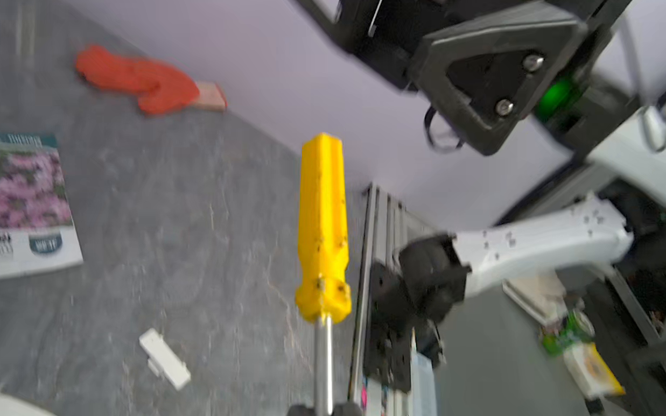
For point x=482, y=255 and point x=577, y=100, which is farther from the camera? Probably point x=482, y=255.
Estimate the distance between the camera and point x=232, y=5. Roughly is fine. I'd estimate 61 centimeters.
how far away is point x=8, y=272 from the camera in this shot
Roughly is fine. Maybe 30 centimeters.
Straight-line distance, point x=577, y=100 to point x=167, y=192? Roughly is fine. roughly 44 centimeters
